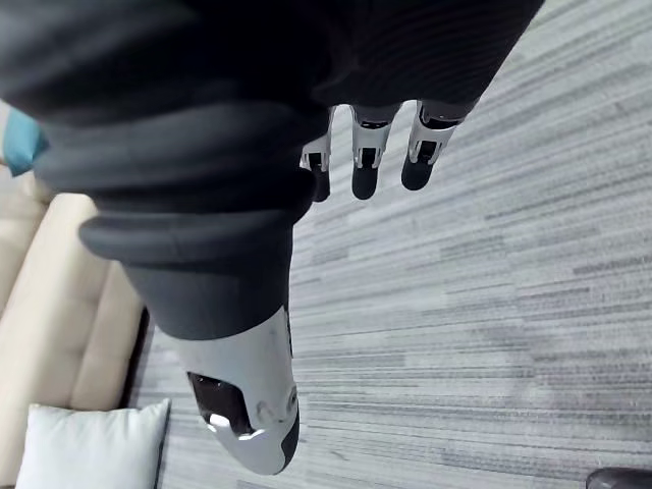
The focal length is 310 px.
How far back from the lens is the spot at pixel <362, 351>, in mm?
678 millimeters

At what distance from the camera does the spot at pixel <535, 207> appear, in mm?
562 millimeters

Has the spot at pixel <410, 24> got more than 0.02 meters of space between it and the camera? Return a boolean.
True

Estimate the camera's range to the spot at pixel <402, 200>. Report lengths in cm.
74.9 centimeters

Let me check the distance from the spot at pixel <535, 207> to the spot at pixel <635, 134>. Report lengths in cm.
18.5 centimeters

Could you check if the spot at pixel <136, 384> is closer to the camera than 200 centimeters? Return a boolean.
True

